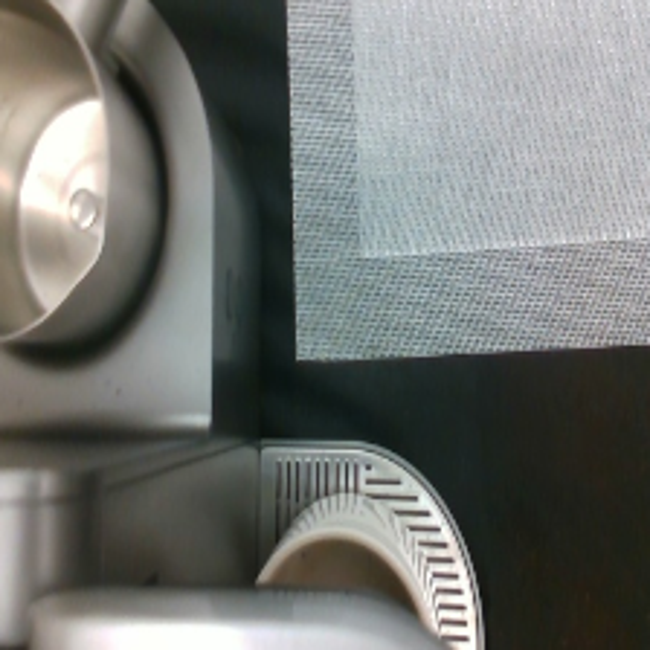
The range from the camera to pixel <465, 468> is 42.7 cm.
The range from the camera to pixel <494, 428> is 42.7 cm.
The range from the camera to pixel <88, 236> is 36.0 cm.
The range from the camera to pixel <578, 105> is 43.3 cm.
The range from the camera to pixel <224, 372> is 33.1 cm.
The range from the camera to pixel <262, 529> is 41.1 cm.
